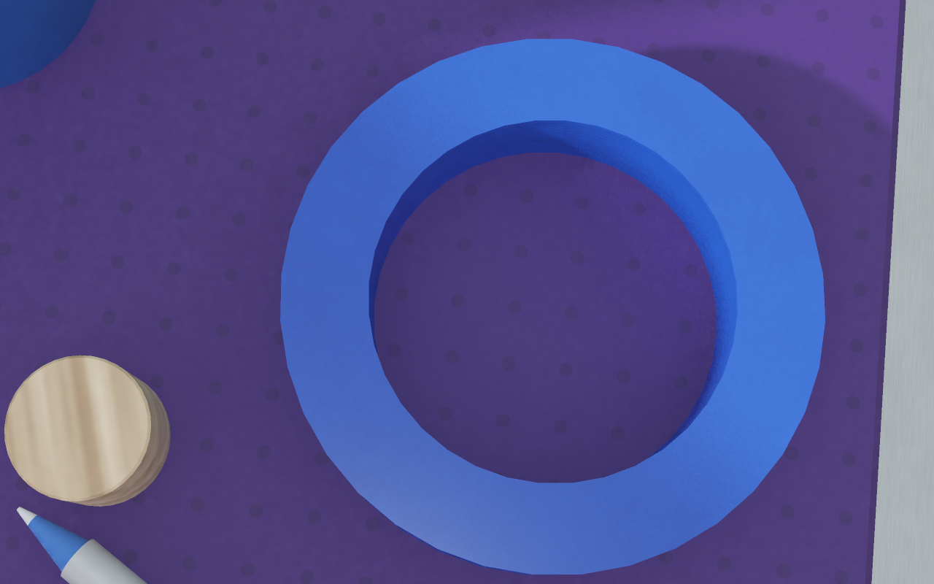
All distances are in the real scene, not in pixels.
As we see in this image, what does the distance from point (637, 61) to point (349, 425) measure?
0.098m

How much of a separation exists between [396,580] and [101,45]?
0.138 m

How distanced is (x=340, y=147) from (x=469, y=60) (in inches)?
1.30

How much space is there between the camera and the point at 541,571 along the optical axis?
29.3 centimetres

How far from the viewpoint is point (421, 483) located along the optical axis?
296 mm

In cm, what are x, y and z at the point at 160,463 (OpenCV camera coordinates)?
(-6.5, 3.6, 31.6)

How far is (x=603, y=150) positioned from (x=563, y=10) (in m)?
0.038

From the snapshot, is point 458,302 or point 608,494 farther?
point 458,302

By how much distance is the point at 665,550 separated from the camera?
295mm

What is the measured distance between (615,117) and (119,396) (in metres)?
0.118

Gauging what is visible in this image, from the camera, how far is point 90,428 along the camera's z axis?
0.299m

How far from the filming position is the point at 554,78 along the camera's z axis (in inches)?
12.32

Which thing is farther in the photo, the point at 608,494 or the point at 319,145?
the point at 319,145

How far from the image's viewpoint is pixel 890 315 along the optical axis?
1.007 m

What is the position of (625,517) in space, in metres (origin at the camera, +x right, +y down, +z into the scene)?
(0.032, 0.045, 0.296)

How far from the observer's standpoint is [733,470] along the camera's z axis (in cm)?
29.8

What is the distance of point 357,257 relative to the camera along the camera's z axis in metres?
0.305

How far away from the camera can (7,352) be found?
0.324 metres

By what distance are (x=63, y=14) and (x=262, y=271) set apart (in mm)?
70

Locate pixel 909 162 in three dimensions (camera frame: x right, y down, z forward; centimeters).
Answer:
(30.7, -9.0, 102.7)
